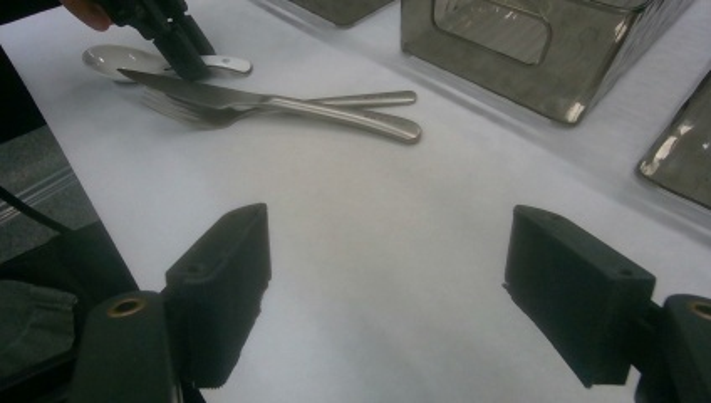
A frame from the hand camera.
How much distance separates the camera from pixel column 441, row 366?
Options: 0.159 m | 0.021 m | 0.041 m | 0.081 m
Answer: 0.159 m
Which is at a greater distance from the camera, pixel column 572, row 214 or pixel column 674, row 301?
Options: pixel column 674, row 301 | pixel column 572, row 214
Answer: pixel column 572, row 214
Which object, pixel column 88, row 68 or pixel column 436, row 306, has more distance to the camera?
Options: pixel column 88, row 68 | pixel column 436, row 306
Answer: pixel column 88, row 68
What's the camera depth reading for pixel column 577, row 62?
Options: 0.028 m | 0.206 m | 0.055 m | 0.106 m
Answer: 0.206 m
